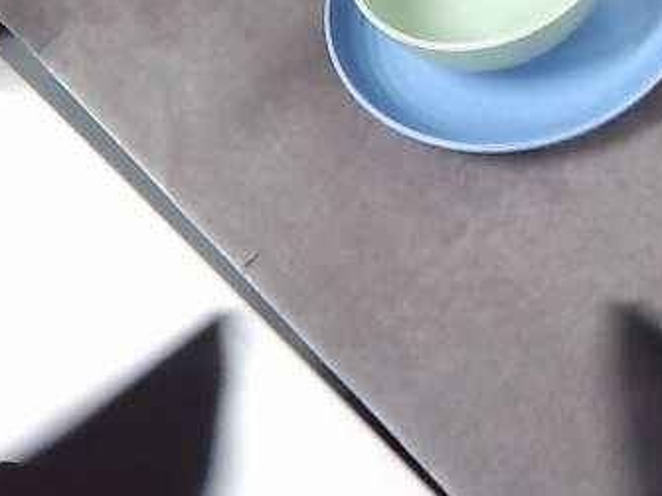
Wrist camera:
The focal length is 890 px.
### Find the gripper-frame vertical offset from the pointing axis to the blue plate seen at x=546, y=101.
Down 0.079m

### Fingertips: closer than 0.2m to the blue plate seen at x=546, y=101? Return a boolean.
False

